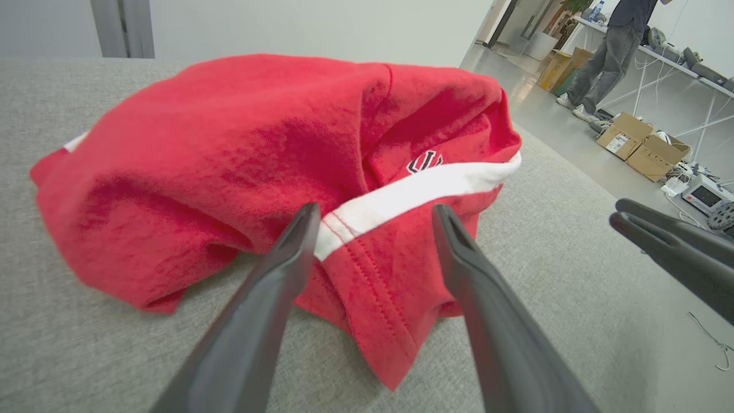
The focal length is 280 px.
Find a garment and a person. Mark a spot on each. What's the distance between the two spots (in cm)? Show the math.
Garment: pixel (257, 155), depth ~ 8.8 cm
Person: pixel (613, 51), depth ~ 219.4 cm
Gap across the image ~ 237.9 cm
Depth gap = 219.4 - 8.8 = 210.6 cm
Total distance = sqrt(gap across the image**2 + depth gap**2) = sqrt(237.9**2 + 210.6**2) = 317.7 cm
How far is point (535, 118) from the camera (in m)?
1.969
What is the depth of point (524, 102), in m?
2.189
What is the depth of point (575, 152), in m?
1.713
